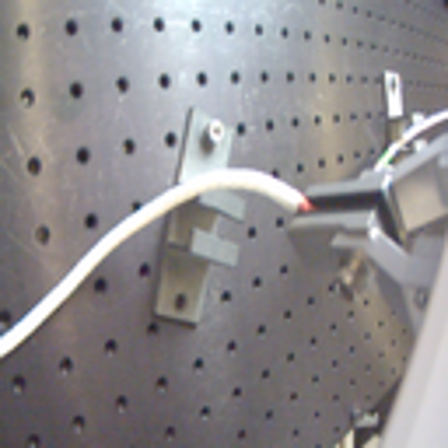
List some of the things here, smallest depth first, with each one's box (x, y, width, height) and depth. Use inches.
gray metal bracket: [154, 108, 91, 218], 6.7 in
metal screw: [203, 119, 21, 31], 7.8 in
gray metal bracket: [382, 70, 45, 84], 12.8 in

